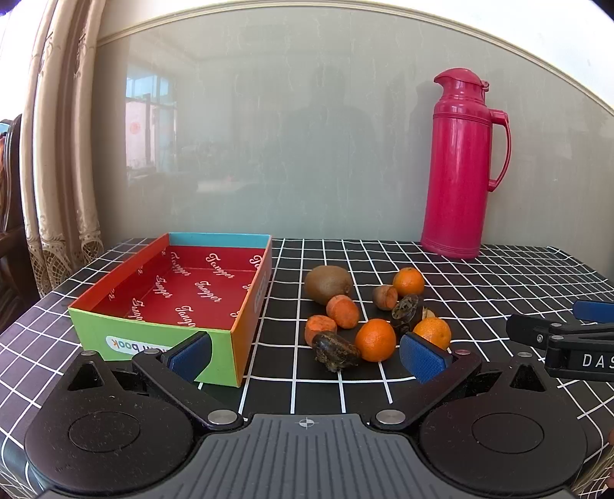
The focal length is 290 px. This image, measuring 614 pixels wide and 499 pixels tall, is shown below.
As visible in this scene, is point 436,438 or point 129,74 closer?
point 436,438

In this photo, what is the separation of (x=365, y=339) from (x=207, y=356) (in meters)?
0.151

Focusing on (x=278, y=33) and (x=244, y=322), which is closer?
(x=244, y=322)

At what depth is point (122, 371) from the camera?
0.078 m

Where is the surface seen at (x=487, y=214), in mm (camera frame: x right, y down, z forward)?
(443, -123, 597)

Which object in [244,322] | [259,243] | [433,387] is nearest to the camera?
[433,387]

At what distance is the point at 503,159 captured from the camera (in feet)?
1.791

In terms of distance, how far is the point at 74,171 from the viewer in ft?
1.539

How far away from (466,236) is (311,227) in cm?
32.5

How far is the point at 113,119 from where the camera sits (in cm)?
50.9

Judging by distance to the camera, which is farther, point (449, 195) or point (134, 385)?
point (449, 195)

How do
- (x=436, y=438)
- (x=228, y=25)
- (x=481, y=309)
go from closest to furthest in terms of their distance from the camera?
(x=436, y=438)
(x=481, y=309)
(x=228, y=25)

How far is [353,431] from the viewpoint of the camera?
2.21 inches

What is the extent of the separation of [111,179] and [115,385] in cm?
70.2

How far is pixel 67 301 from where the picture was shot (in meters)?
0.300

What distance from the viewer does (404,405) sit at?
2.54 inches

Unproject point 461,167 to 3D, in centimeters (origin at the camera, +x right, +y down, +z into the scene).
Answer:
(28.9, -18.2, 45.7)

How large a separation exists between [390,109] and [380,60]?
11.7 centimetres

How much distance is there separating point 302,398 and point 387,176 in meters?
0.500

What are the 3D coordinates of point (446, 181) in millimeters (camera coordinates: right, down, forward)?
(265, -159, 483)

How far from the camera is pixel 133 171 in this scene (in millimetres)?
560

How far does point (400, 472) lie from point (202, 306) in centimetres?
31.5

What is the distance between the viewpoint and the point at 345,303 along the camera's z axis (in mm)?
298
